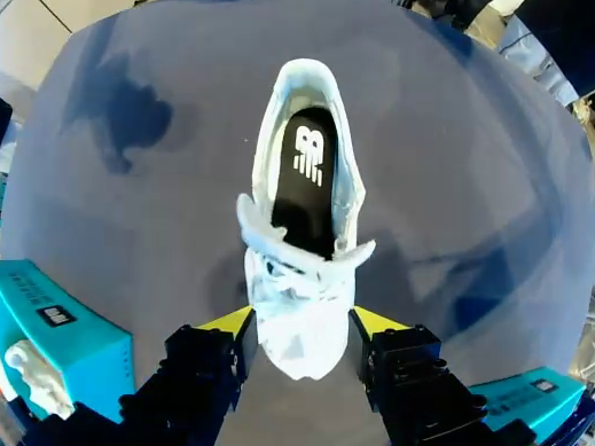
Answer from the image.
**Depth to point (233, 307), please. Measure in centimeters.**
25.6 cm

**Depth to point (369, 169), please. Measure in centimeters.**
26.7 cm

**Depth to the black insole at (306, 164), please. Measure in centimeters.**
22.8 cm

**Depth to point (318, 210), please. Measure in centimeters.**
22.6 cm

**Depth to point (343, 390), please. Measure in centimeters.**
24.5 cm

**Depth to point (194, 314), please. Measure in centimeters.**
25.6 cm

